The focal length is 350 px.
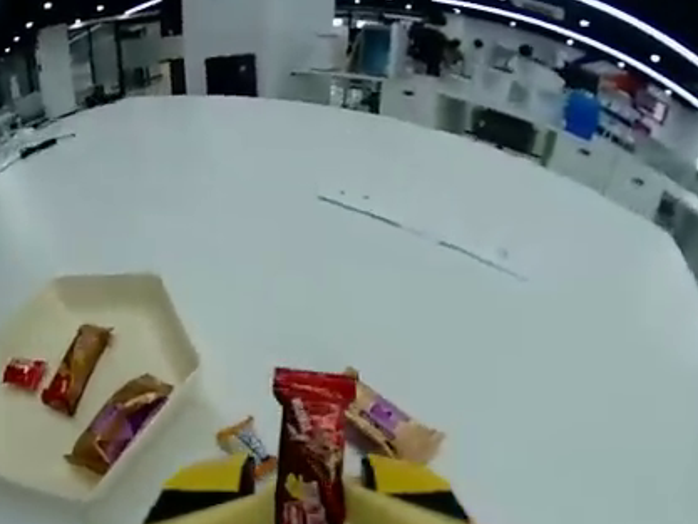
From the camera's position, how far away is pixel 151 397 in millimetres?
183

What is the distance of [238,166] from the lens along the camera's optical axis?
1.841 ft

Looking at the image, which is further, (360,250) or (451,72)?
(451,72)

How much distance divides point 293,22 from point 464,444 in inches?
127.63

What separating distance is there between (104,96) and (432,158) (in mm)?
6521

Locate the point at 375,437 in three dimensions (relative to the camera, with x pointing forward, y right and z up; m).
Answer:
(0.189, 0.018, -0.103)

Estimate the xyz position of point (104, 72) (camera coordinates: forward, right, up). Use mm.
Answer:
(4367, -4035, 3479)

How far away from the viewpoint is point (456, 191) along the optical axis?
1.818 ft

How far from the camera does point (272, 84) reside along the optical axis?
2.620 m

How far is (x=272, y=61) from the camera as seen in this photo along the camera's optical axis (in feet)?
8.268

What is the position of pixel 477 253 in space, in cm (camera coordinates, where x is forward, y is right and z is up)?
(40.3, 15.5, 1.3)

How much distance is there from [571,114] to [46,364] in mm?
2516

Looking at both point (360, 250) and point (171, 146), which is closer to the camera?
point (360, 250)

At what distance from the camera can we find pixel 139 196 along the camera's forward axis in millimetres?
459

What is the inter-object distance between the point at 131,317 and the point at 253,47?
9.498 feet

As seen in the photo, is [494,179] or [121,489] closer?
[121,489]

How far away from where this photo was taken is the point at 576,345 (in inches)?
11.53

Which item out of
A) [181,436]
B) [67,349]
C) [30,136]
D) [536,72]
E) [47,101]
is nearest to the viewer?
[181,436]

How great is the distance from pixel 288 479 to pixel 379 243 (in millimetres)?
312

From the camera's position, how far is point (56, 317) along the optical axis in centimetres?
23.7

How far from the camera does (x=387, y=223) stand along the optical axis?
438 millimetres

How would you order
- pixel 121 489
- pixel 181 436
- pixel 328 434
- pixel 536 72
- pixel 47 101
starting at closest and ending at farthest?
1. pixel 328 434
2. pixel 121 489
3. pixel 181 436
4. pixel 536 72
5. pixel 47 101

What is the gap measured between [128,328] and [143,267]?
3.84 inches
